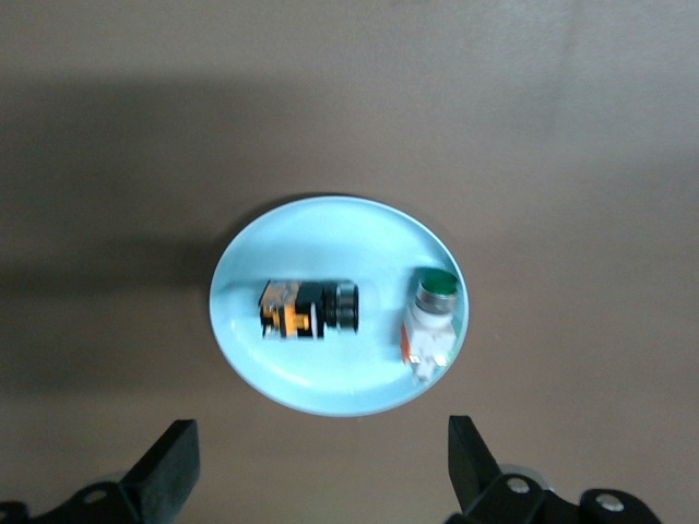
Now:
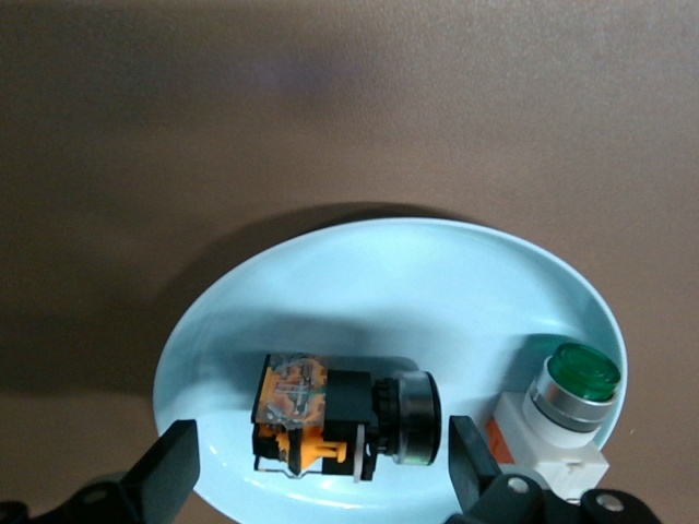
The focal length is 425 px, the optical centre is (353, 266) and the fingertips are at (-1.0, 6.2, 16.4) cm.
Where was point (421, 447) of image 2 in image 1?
[347, 321]
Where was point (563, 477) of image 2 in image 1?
[429, 342]
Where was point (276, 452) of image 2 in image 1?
[273, 325]
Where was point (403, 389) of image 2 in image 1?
[338, 291]
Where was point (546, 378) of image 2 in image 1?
[420, 288]
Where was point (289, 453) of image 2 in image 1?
[280, 325]
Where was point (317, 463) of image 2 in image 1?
[294, 333]
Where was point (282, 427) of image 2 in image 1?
[274, 308]
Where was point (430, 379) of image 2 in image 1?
[355, 286]
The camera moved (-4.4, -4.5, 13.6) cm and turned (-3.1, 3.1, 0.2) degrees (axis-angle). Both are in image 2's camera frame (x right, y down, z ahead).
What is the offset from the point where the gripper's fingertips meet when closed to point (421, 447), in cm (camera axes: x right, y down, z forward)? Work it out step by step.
Same point in image 1: (347, 321)
Lens distortion: small
Corrected for the turn = (347, 321) rotated by (3.1, -3.1, -0.2) degrees = (324, 298)
Shift in y = 298 - 447 = -149 px
Pixels from centre = 298 - 266 = 32 px
Depth = (focal length * move down - pixels from centre * move ahead) / shift = (425 * (-4.5) - 32 * 13.6) / (-149) = (-1912.5 - 435.2) / (-149) = -2347.7 / (-149) = 15.8 cm
Right of the camera = (x - centre x) * depth / focal length = (421 - 353) * 15.8 / 425 = 2.5 cm
Down from the camera = (y - centre y) * depth / focal length = (447 - 266) * 15.8 / 425 = 6.7 cm
Offset = (right, down, depth) - fingertips = (2.5, 6.7, 15.8) - (-1.0, 6.2, 16.4) = (3.5, 0.5, -0.6) cm
Between the fingers? maybe
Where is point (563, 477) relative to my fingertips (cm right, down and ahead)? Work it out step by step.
Same point in image 1: (429, 342)
Lens distortion: small
Corrected for the turn = (429, 342) rotated by (3.1, -3.1, -0.2) degrees = (405, 318)
Shift in y = 318 - 477 = -159 px
Pixels from centre = 318 - 266 = 52 px
Depth = (focal length * move down - pixels from centre * move ahead) / shift = (425 * (-4.5) - 52 * 13.6) / (-159) = (-1912.5 - 707.2) / (-159) = -2619.7 / (-159) = 16.5 cm
Right of the camera ~ 8.3 cm
Down from the camera ~ 8.3 cm
Offset = (right, down, depth) - fingertips = (8.3, 8.3, 16.5) - (-1.0, 6.2, 16.4) = (9.3, 2.1, 0.1) cm
Between the fingers? no
